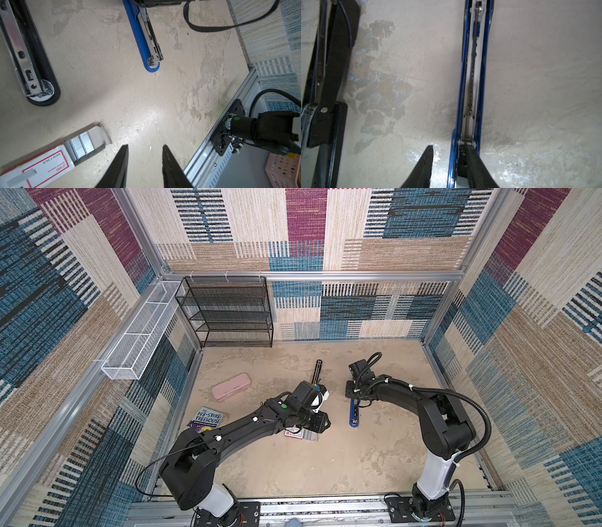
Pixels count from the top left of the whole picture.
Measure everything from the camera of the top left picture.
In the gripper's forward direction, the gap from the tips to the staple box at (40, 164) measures 24mm.
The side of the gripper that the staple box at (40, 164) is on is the left.
